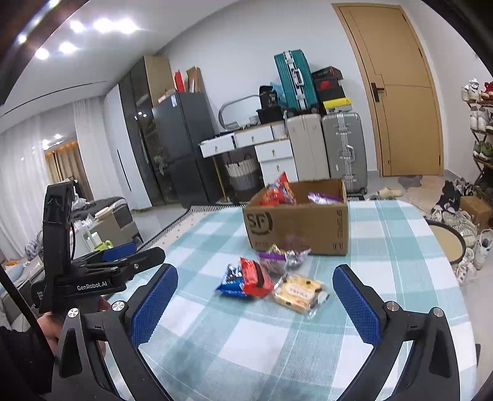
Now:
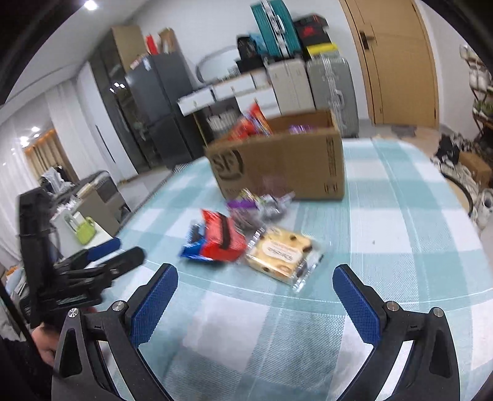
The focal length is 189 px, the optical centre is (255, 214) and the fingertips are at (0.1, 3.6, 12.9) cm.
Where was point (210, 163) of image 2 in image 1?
[245, 219]
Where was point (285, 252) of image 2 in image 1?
[302, 291]
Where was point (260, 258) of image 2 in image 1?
[283, 295]
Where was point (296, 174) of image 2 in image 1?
[312, 234]
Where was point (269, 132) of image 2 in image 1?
[293, 199]
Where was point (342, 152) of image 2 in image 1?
[348, 220]
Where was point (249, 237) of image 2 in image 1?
[275, 280]
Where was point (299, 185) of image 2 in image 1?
[314, 244]
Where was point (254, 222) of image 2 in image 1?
[280, 270]
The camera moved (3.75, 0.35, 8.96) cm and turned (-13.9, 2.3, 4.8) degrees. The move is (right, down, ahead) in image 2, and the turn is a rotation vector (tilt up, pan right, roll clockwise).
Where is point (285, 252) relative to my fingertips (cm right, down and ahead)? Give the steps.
Match in image 1: (302, 291)
Lens distortion: too large to triangulate
Depth ~ 22.4 cm
Right of the camera = (x - centre x) * depth / focal length = (285 - 255) * 22.4 / 189 = 3.6 cm
Down from the camera = (y - centre y) * depth / focal length = (252 - 214) * 22.4 / 189 = 4.5 cm
Offset = (right, down, depth) - fingertips = (3.6, 4.5, 22.4) - (0.1, 3.6, 12.9) = (3.5, 0.9, 9.5) cm
Between the fingers? no
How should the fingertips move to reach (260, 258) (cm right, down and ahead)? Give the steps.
Match in image 1: (283, 295)
Lens distortion: too large to triangulate
Depth ~ 22.9 cm
Right of the camera = (x - centre x) * depth / focal length = (260 - 255) * 22.9 / 189 = 0.6 cm
Down from the camera = (y - centre y) * depth / focal length = (258 - 214) * 22.9 / 189 = 5.3 cm
Offset = (right, down, depth) - fingertips = (0.6, 5.3, 22.9) - (0.1, 3.6, 12.9) = (0.5, 1.7, 10.0) cm
Between the fingers? no
